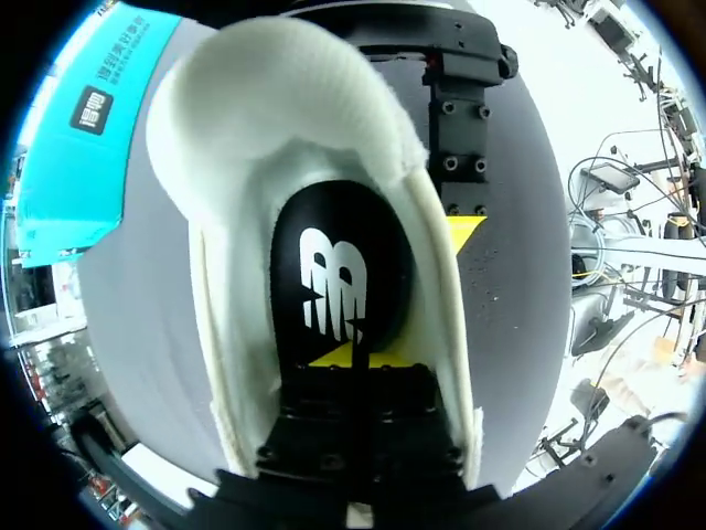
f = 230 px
<question>distance from camera to the surface at [527, 384]?
A. 133 millimeters B. 271 millimeters C. 66 millimeters D. 552 millimeters</question>
<answer>A.</answer>
<question>Find the depth of the surface at [521, 340].
A. 131 millimeters B. 201 millimeters</question>
<answer>A.</answer>
<question>Tell me the distance between the surface at [521, 340] and the surface at [478, 330].
A. 27 millimeters B. 17 millimeters C. 42 millimeters</question>
<answer>C.</answer>
<question>Under 50 millimeters from the camera, the surface at [478, 330]?
A. Yes B. No</question>
<answer>B.</answer>
<question>Distance from camera to the surface at [528, 292] minus distance to the surface at [457, 220]: what is it?
A. 46 millimeters B. 23 millimeters C. 12 millimeters</question>
<answer>A.</answer>
<question>What's the range from the camera to the surface at [505, 119]?
A. 182 millimeters B. 120 millimeters</question>
<answer>B.</answer>
<question>What's the straight distance from the surface at [527, 384] over to the surface at [505, 119]?
A. 437 millimeters B. 208 millimeters</question>
<answer>B.</answer>
